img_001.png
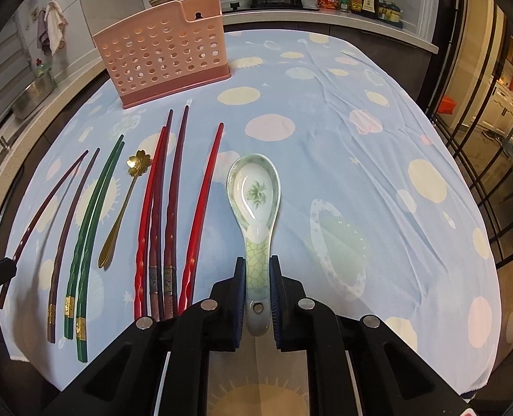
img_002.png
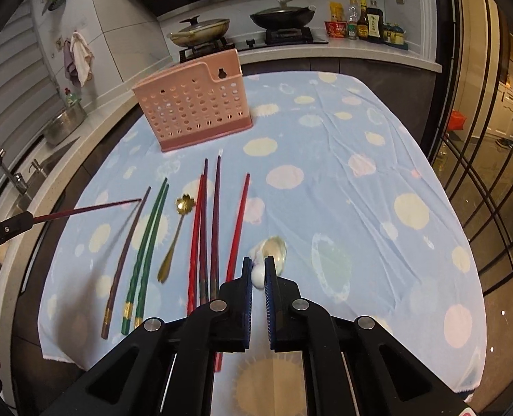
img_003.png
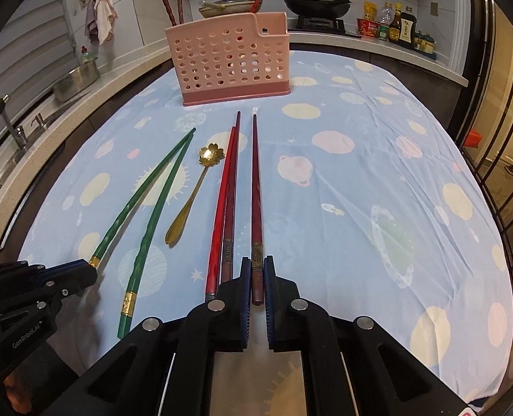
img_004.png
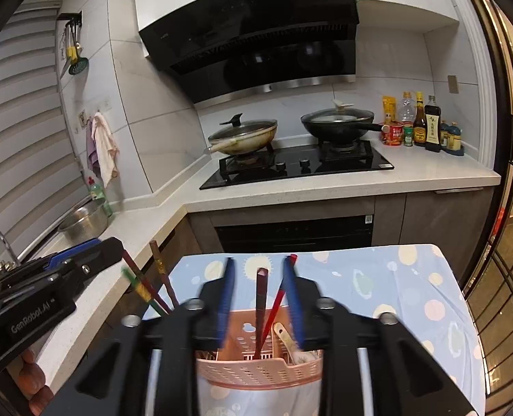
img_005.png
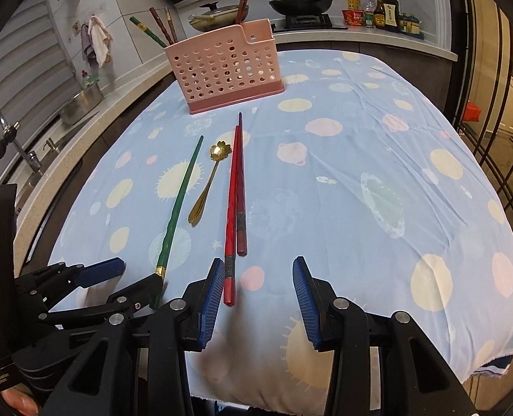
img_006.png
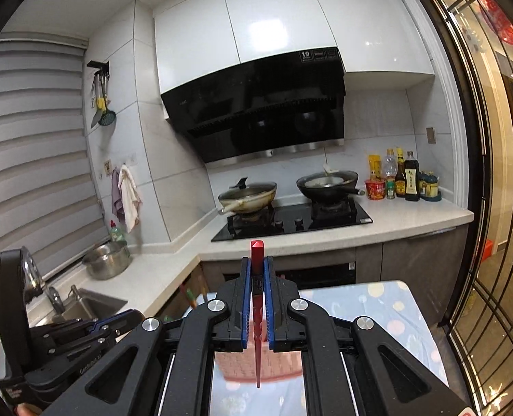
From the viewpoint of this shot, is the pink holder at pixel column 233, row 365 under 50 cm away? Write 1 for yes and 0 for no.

1

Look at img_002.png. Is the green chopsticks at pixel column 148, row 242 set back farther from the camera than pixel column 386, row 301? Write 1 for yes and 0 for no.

1

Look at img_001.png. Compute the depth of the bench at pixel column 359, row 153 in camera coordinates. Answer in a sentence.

The camera is 17.7 cm from the bench at pixel column 359, row 153.

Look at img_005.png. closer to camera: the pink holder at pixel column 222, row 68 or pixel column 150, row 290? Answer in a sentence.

It's pixel column 150, row 290.

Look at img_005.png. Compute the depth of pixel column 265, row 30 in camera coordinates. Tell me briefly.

28.3 cm.

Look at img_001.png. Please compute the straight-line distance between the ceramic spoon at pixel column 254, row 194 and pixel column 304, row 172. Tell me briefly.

About 4.7 cm apart.

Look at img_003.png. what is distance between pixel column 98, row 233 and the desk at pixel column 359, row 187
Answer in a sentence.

It comes to 26.2 cm.

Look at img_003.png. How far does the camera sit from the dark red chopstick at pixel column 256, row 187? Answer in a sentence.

The dark red chopstick at pixel column 256, row 187 sits about 18.6 cm away.

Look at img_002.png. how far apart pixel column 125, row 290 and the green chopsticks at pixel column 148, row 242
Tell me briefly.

7.1 cm

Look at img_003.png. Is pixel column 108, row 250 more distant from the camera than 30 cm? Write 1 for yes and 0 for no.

0

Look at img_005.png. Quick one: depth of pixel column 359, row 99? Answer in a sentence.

The camera is 28.6 cm from pixel column 359, row 99.

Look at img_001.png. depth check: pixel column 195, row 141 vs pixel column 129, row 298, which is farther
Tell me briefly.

Looks like pixel column 195, row 141.

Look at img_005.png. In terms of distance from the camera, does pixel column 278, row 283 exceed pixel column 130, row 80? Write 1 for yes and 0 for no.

0

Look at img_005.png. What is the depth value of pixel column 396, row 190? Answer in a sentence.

I'd estimate 17.1 cm.

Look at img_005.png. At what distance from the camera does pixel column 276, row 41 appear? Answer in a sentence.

Pixel column 276, row 41 sits about 62.8 cm away.

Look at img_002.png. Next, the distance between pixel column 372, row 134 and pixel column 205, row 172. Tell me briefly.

Close to 27.9 cm.

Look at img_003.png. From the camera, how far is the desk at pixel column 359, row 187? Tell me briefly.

Roughly 17.9 cm.

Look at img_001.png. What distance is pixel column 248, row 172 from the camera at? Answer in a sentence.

The camera is 15.7 cm from pixel column 248, row 172.

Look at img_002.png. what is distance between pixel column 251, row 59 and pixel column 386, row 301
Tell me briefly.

Close to 84.2 cm.

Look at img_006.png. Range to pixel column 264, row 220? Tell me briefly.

Depth: 110.5 cm.

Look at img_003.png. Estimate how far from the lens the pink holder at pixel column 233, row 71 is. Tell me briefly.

28.1 cm or so.

